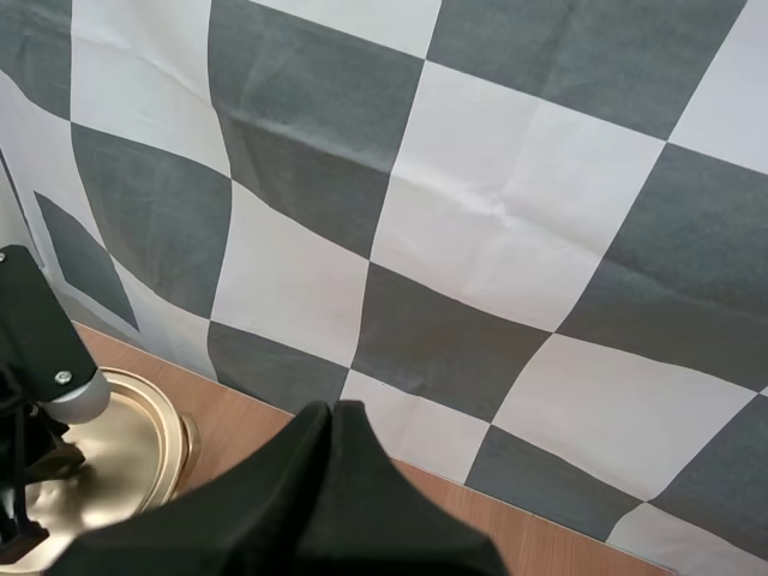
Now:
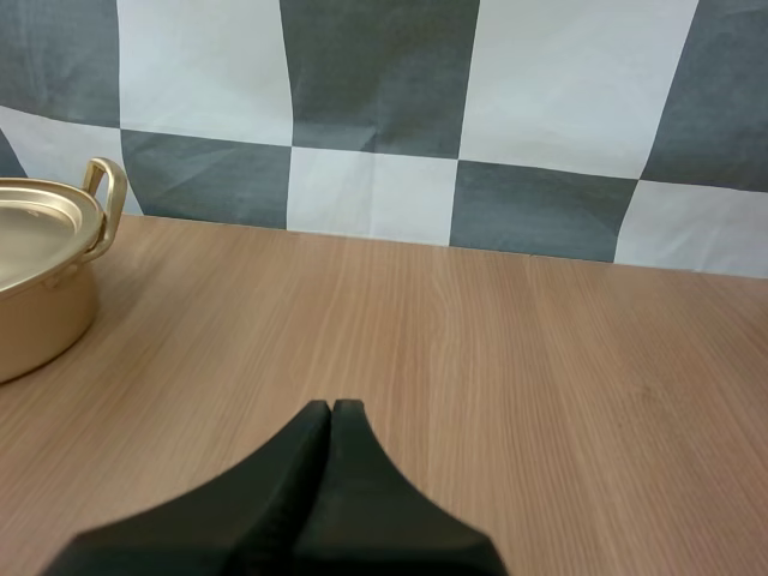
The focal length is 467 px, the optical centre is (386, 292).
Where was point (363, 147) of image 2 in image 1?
[410, 389]
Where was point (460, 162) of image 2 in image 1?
[492, 426]
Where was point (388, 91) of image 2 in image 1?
[442, 367]
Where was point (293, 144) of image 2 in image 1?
[351, 367]
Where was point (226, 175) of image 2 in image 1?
[289, 375]
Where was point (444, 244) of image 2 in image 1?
[459, 482]
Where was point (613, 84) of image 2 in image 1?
[641, 437]
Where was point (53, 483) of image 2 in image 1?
out of view
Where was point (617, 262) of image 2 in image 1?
[608, 543]
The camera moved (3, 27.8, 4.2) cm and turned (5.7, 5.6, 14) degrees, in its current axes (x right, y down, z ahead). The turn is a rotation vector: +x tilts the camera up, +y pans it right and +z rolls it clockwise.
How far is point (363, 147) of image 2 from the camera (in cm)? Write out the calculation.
Match in image 1: (410, 389)
Lens distortion: small
With the camera's turn undone = (410, 389) rotated by (-5.7, -5.6, -14) degrees = (394, 435)
Disparity in y = 435 − 147 = 288 px
Pixels from centre = 435 − 292 = 143 px
Depth = (focal length × move down − pixels from centre × move ahead) ÷ disparity = (467 × 27.8 − 143 × 4.2) ÷ 288 = (12982.6 − 600.6) ÷ 288 = 12382 ÷ 288 = 43.0 cm
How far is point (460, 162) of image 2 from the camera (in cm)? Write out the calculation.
Match in image 1: (492, 426)
Lens distortion: small
With the camera's turn undone = (492, 426) rotated by (-5.7, -5.6, -14) degrees = (483, 449)
Disparity in y = 449 − 162 = 287 px
Pixels from centre = 449 − 292 = 157 px
Depth = (focal length × move down − pixels from centre × move ahead) ÷ disparity = (467 × 27.8 − 157 × 4.2) ÷ 287 = (12982.6 − 659.4) ÷ 287 = 12323.2 ÷ 287 = 42.9 cm
